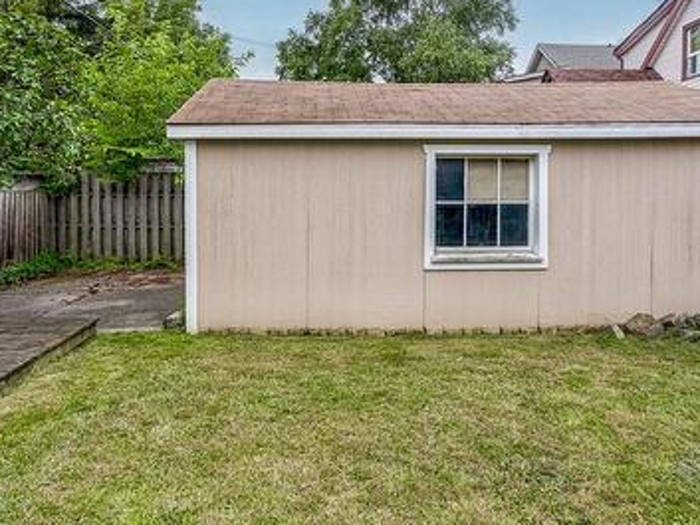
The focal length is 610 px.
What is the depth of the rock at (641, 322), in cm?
612.1
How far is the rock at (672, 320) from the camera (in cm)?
614.1
